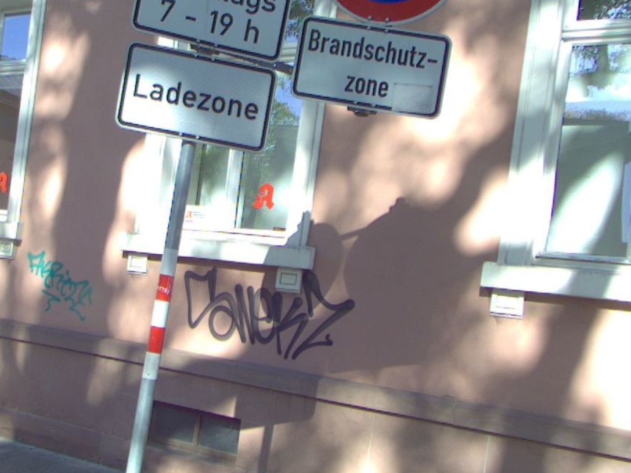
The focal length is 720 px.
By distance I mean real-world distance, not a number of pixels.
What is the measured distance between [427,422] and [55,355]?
2758mm

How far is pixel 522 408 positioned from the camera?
4226 millimetres

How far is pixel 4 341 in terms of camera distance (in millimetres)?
5412

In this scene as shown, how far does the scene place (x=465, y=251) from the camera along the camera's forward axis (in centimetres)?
446

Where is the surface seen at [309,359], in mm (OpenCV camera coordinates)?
(-42, 753, 4651)

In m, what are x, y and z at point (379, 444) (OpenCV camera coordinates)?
(0.37, 1.19, 4.36)

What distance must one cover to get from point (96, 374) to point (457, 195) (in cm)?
273

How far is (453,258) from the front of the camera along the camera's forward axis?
4.47 metres

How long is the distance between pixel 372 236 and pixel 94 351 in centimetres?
213

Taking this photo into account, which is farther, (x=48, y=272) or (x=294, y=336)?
(x=48, y=272)

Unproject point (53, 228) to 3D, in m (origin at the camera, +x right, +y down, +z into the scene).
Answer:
(-2.04, -0.08, 5.48)

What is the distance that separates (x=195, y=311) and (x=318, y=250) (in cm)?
97

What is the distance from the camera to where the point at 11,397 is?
5303 millimetres

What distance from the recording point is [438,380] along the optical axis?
14.4ft

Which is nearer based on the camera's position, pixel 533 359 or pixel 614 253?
pixel 533 359

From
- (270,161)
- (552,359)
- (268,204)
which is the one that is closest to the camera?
(270,161)

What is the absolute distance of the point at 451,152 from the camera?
454 cm

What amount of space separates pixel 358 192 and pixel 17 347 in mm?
2879

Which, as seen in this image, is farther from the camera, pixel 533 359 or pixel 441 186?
pixel 441 186

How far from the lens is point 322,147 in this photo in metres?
4.86

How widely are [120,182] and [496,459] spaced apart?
10.2ft

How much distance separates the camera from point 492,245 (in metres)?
4.42

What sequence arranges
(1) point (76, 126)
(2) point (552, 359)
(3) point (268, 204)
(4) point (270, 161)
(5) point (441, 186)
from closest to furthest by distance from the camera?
1. (4) point (270, 161)
2. (2) point (552, 359)
3. (5) point (441, 186)
4. (3) point (268, 204)
5. (1) point (76, 126)
